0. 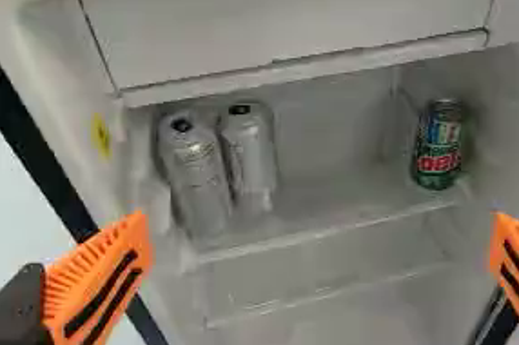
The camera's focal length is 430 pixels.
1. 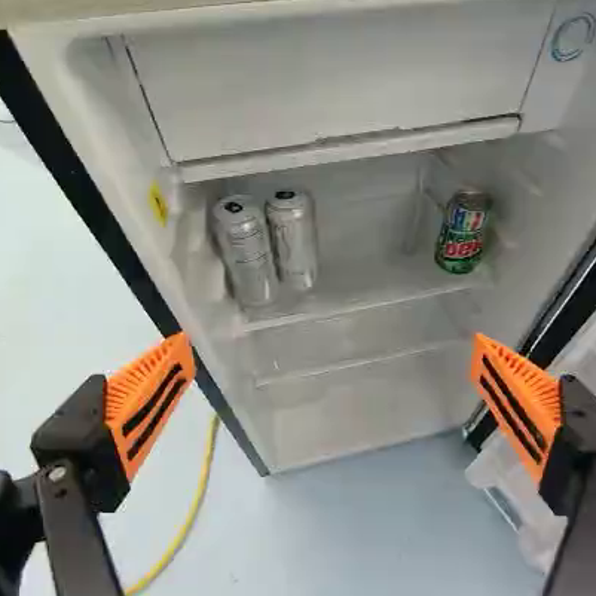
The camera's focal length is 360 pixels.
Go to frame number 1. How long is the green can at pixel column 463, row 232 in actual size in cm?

12.6 centimeters or so.

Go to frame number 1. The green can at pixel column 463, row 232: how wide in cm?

It's about 6.0 centimeters across.

